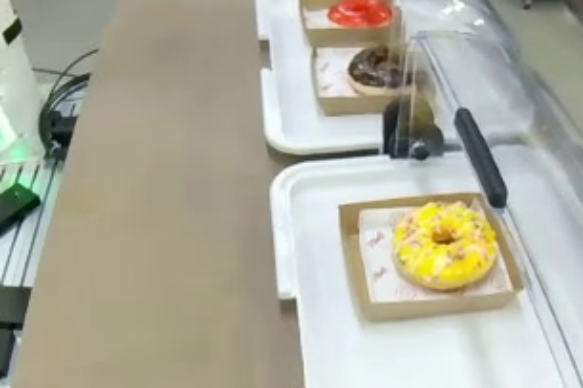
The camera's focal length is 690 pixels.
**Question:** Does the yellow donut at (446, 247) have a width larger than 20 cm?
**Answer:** No.

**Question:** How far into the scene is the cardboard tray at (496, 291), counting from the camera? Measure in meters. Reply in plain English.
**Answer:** The distance from the camera to the cardboard tray at (496, 291) is 0.576 m.

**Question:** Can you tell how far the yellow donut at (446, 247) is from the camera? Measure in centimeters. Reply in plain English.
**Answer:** Seen from the camera, the yellow donut at (446, 247) lies at a depth of 59.9 cm.

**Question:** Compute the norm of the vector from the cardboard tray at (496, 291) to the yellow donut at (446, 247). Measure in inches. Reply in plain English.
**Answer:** The distance of the cardboard tray at (496, 291) from the yellow donut at (446, 247) is about 2.3 in.

